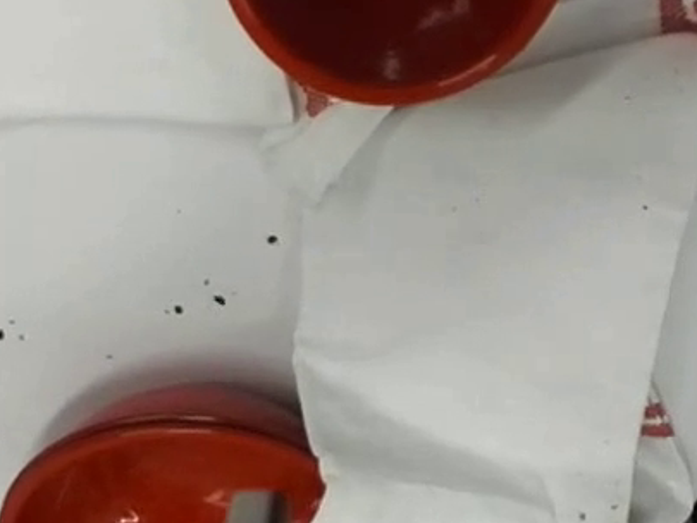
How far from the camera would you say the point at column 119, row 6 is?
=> 43.3 centimetres
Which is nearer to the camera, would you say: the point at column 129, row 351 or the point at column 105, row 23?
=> The point at column 105, row 23
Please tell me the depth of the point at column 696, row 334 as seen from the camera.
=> 51.0 centimetres
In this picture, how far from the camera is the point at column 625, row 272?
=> 46.9 centimetres
